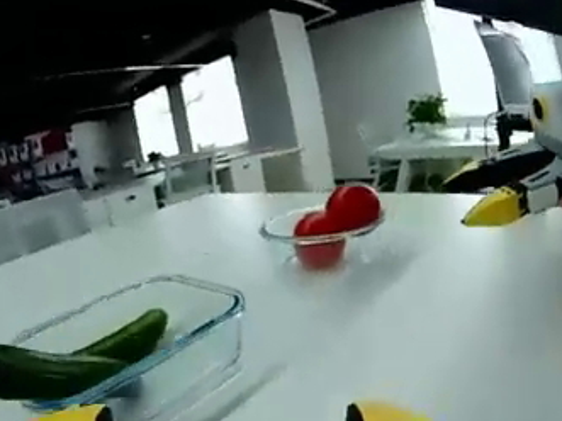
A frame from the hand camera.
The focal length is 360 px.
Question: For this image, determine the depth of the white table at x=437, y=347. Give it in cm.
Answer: 26.3

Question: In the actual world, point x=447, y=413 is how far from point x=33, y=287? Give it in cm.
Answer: 67.4

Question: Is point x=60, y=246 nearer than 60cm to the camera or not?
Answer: No

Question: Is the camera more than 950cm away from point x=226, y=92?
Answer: No

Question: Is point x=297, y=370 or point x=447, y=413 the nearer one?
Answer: point x=447, y=413

